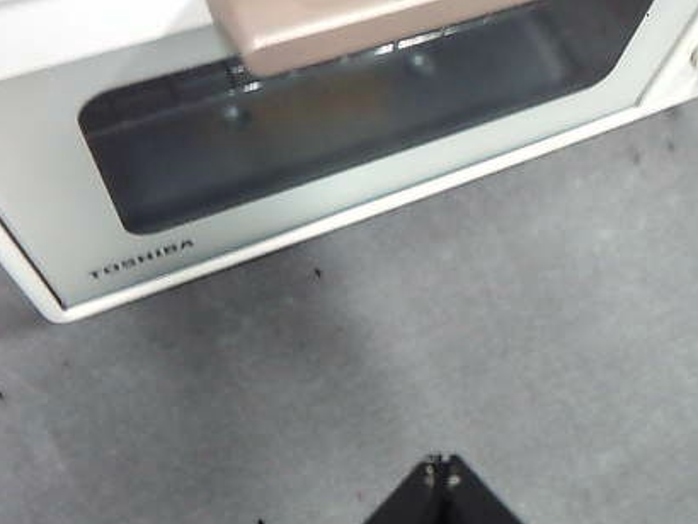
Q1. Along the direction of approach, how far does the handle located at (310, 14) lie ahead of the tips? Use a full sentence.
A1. Along the tool axis, the handle located at (310, 14) sits beyond the tool tip by 103 millimetres.

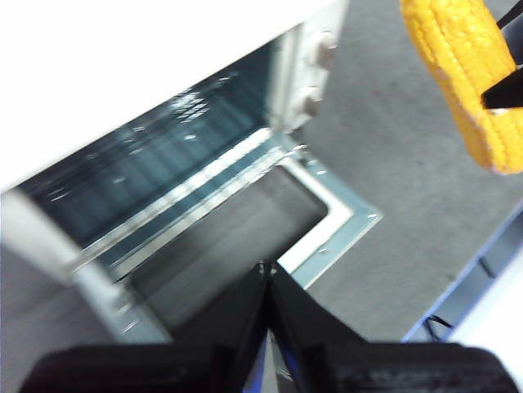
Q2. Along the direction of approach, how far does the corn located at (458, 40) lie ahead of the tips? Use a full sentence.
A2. Along the tool axis, the corn located at (458, 40) sits beyond the tool tip by 111 millimetres.

